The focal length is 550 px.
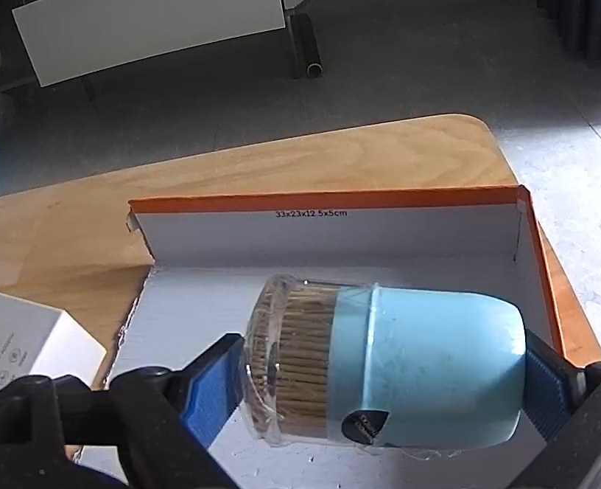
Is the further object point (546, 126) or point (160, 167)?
point (546, 126)

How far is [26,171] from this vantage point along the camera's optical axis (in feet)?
4.154

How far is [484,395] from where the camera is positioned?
106mm

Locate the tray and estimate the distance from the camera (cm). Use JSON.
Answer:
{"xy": [327, 229], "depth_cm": 30.1}

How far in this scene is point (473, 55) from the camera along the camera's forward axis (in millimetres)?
1259

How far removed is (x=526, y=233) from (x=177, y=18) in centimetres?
103.5

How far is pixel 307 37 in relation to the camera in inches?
55.57

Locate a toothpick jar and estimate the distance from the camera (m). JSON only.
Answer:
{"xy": [393, 365], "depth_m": 0.111}

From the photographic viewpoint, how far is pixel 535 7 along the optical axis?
140.6cm

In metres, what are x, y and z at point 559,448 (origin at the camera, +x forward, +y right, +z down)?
(0.064, 0.034, 0.028)

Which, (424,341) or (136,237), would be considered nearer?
(424,341)

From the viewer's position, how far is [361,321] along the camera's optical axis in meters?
0.117

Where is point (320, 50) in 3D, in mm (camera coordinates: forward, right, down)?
(1407, 46, -515)

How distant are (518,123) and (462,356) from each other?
1046 millimetres

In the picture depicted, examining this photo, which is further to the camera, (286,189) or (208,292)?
(286,189)

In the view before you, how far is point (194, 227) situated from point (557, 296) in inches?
8.17

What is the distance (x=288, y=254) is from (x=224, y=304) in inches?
1.84

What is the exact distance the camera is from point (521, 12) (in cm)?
139.6

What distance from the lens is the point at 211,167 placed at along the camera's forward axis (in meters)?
0.419
